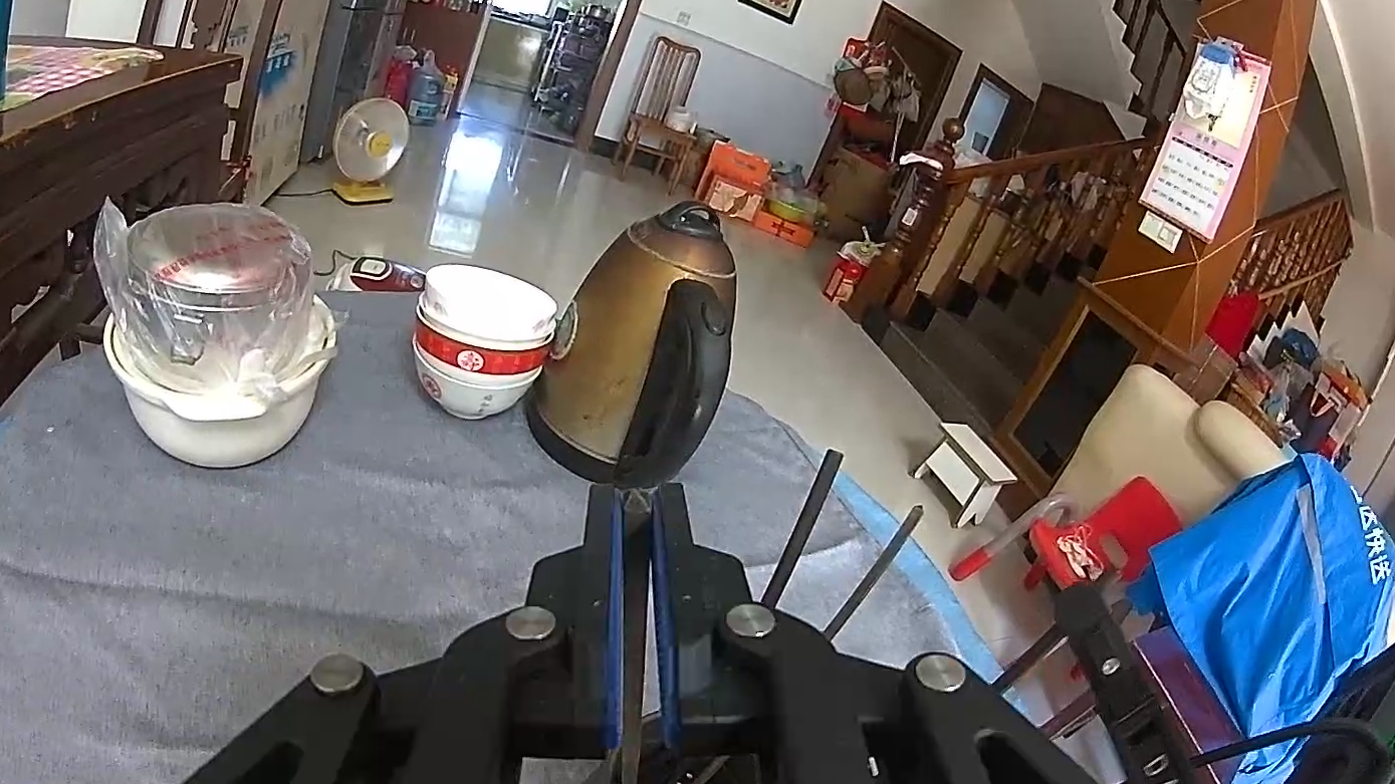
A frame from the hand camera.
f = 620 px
Operator: how long the brass-coloured kettle is?
A: 19.8 inches B: 9.5 inches
Robot: B
